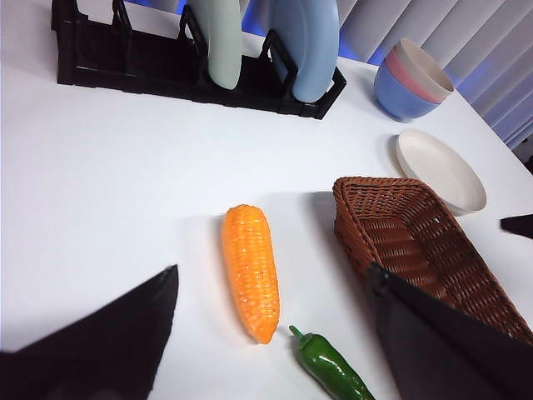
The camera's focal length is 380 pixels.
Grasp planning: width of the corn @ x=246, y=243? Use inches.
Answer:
1.8 inches
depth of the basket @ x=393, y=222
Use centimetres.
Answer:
53.2 centimetres
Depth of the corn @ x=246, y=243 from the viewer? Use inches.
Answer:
14.1 inches
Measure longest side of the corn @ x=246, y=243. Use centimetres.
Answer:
13.1 centimetres
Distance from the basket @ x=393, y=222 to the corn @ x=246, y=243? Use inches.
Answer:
10.3 inches
